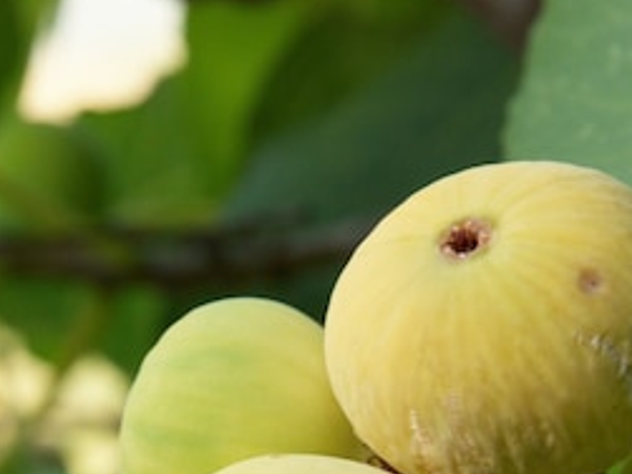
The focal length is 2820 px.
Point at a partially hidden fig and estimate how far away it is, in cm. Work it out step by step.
Pixel: (227, 399)
Endpoints: (122, 465), (323, 344)
Apparent span = √((323 − 122)² + (465 − 344)²) = 235 px
True span ≈ 3.1 cm
Distance = focal length × true span / apparent span = 2820 × 3.1 / 235 = 37.2 cm
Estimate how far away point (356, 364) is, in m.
0.349
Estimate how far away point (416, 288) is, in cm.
34.5
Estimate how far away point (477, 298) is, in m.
0.341
